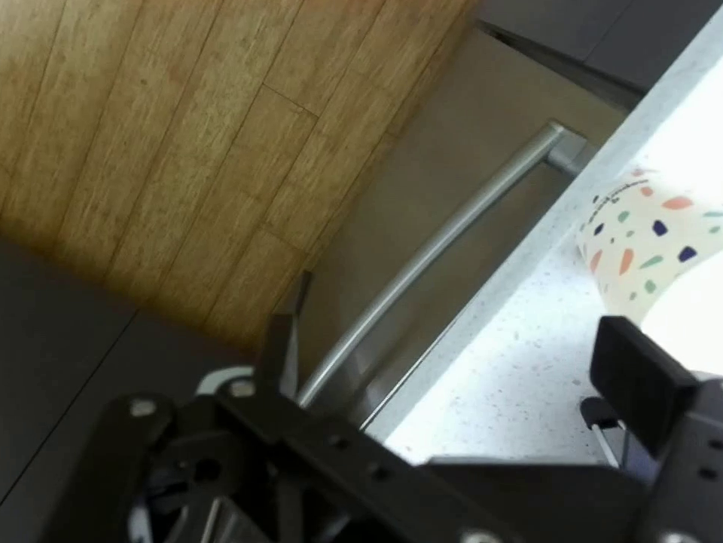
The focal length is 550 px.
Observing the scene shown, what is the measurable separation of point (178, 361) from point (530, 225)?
3.395ft

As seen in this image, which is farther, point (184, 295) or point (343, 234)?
point (184, 295)

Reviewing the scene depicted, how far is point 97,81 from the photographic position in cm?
115.5

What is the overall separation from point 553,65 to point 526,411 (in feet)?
1.058

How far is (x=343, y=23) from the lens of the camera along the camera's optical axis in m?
1.094

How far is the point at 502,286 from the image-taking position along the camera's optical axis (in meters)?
0.337

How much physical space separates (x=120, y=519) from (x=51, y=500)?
93.0cm

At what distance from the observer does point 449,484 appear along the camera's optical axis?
8.7 cm

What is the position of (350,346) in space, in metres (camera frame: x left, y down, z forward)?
(0.009, 0.060, 0.440)

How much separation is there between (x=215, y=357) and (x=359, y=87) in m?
0.692

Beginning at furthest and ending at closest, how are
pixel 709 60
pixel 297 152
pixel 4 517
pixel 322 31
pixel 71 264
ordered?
pixel 71 264 > pixel 297 152 > pixel 322 31 > pixel 4 517 > pixel 709 60

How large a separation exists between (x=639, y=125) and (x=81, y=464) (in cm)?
29.7

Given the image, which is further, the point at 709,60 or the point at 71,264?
the point at 71,264

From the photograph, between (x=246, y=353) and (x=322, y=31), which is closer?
(x=322, y=31)

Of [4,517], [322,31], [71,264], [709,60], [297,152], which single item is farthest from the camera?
[71,264]

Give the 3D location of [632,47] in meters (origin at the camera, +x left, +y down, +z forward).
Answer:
(-0.184, -0.153, 0.385)

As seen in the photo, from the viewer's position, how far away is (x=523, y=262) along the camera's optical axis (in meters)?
0.330

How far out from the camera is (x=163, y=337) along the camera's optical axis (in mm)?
1255

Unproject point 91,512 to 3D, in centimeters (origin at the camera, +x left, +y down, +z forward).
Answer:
(4.0, 3.6, 8.0)

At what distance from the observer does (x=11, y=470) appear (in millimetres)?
839

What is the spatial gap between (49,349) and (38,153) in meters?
0.471

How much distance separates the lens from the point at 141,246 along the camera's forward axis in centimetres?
133.0

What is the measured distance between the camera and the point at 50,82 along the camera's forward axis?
3.804ft
